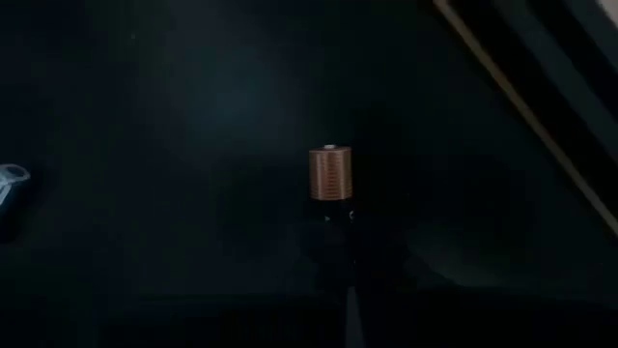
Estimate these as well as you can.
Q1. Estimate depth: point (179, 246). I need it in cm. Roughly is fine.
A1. 12 centimeters

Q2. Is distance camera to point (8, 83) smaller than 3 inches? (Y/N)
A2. N

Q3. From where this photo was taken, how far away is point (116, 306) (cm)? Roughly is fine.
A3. 13 centimeters

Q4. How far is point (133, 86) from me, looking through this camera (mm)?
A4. 116 millimeters

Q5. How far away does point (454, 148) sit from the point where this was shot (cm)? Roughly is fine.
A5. 10 centimeters

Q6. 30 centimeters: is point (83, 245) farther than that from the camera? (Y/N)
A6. N

